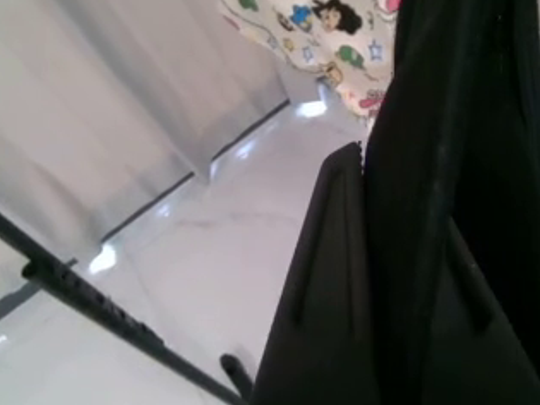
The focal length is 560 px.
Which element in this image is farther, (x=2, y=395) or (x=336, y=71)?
(x=2, y=395)

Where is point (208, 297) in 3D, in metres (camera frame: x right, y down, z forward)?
(-0.154, 0.248, 1.489)

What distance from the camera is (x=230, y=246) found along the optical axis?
5.107 ft

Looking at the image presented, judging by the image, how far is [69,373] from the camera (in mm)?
1516

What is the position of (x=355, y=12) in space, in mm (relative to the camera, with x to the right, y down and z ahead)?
(102, -223, 638)

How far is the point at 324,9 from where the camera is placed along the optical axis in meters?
0.673

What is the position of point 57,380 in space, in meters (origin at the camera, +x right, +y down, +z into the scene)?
(-0.545, 0.461, 1.516)

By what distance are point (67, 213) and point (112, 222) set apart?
0.140 m

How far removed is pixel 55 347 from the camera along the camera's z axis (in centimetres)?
158.2

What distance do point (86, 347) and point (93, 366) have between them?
0.066 metres

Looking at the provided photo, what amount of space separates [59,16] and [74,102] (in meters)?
0.229

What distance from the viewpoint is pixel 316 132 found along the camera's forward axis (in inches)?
66.13

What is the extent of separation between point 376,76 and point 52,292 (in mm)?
490

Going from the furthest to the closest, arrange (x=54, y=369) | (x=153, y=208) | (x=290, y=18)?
(x=153, y=208) → (x=54, y=369) → (x=290, y=18)

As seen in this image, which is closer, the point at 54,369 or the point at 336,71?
the point at 336,71

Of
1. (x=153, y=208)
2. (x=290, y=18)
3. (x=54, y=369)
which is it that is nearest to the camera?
(x=290, y=18)

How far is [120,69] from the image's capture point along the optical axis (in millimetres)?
1480

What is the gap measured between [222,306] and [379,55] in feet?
3.061

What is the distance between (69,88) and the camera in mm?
1441

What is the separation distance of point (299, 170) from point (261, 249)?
267 millimetres

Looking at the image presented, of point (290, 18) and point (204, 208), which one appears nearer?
point (290, 18)

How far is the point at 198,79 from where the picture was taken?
161.6 centimetres

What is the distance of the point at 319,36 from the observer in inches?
28.78
